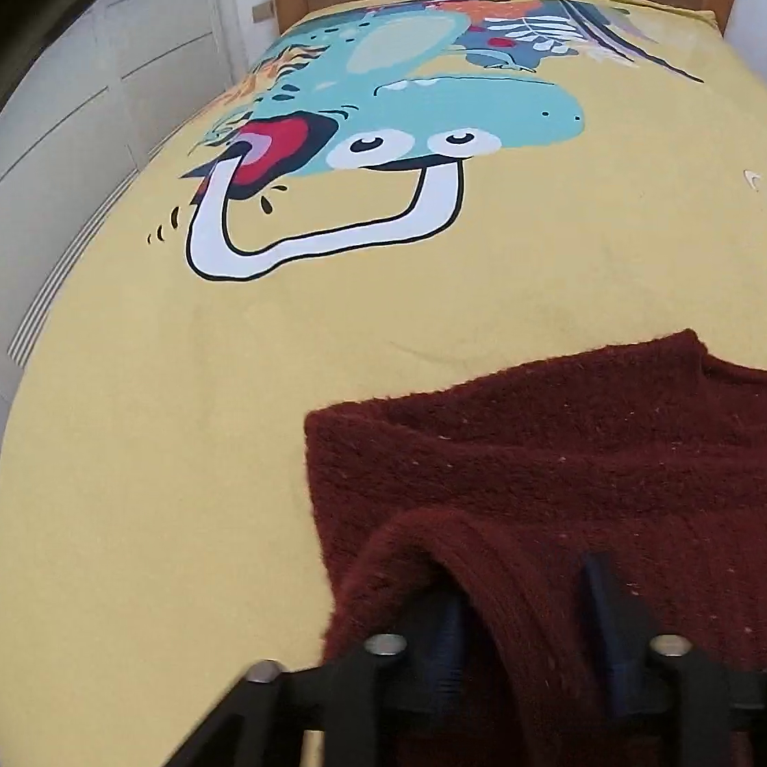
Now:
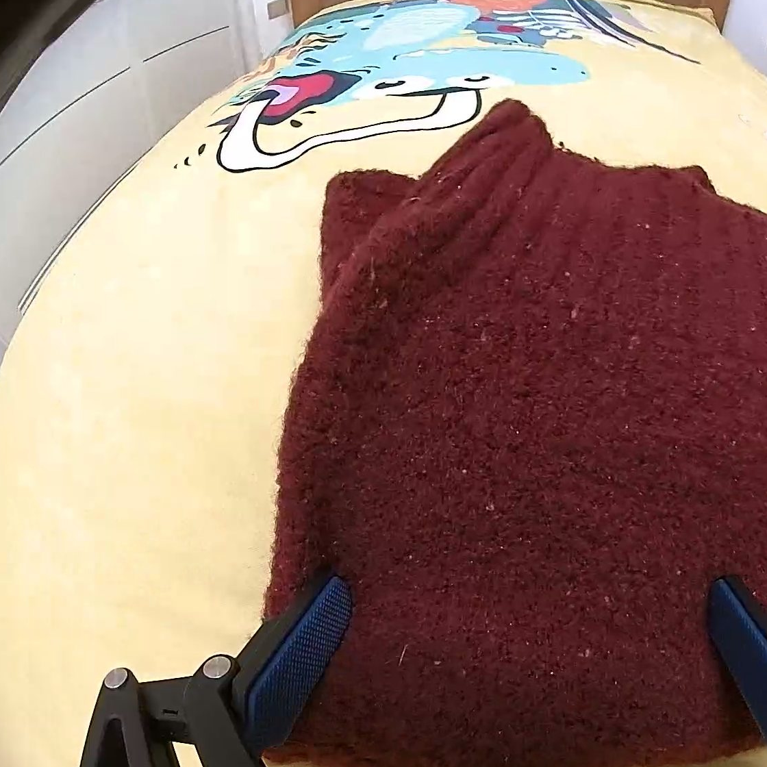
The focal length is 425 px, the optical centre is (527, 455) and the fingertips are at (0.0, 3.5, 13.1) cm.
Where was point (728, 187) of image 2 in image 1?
[728, 325]
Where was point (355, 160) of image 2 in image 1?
[330, 292]
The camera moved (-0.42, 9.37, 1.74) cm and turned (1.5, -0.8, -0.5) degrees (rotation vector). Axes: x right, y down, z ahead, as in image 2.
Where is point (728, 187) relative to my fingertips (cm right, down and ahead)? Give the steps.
In image 1: (728, 325)
Lens distortion: too large to triangulate
Depth: about 20.8 cm
Right of the camera: about 12.8 cm
Down from the camera: about -17.0 cm
Offset = (right, down, depth) - fingertips = (12.8, -17.0, 20.8) - (0.0, 3.5, 13.1) = (12.8, -20.5, 7.7) cm
Would the fingertips close on that exact spot? no
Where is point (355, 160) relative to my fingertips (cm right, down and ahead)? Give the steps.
In image 1: (330, 292)
Lens distortion: too large to triangulate
Depth: about 20.2 cm
Right of the camera: about -10.7 cm
Down from the camera: about -18.5 cm
Offset = (right, down, depth) - fingertips = (-10.7, -18.5, 20.2) - (0.0, 3.5, 13.1) = (-10.7, -22.0, 7.1) cm
Would the fingertips close on that exact spot? no
